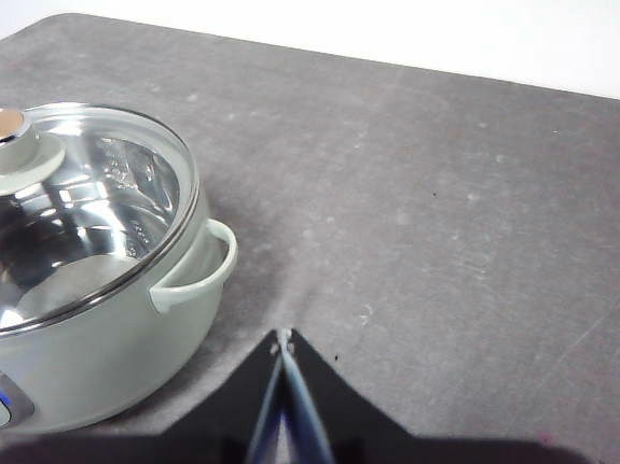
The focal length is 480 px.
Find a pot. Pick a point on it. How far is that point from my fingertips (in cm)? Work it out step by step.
Where the fingertips would meet: at (283, 341), depth ~ 13.4 cm
Pot: at (93, 336), depth ~ 29.2 cm
Forward = object depth - fingertip depth = 29.2 - 13.4 = 15.8 cm
Right of the fingertips ~ -11.4 cm
Down from the fingertips ~ 2.7 cm
Straight-line distance = sqrt(forward**2 + right**2 + down**2) = sqrt(15.8**2 + (-11.4)**2 + 2.7**2) = 19.7 cm
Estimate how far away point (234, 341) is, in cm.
41.2
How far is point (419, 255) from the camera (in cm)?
47.1
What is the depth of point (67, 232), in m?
0.452
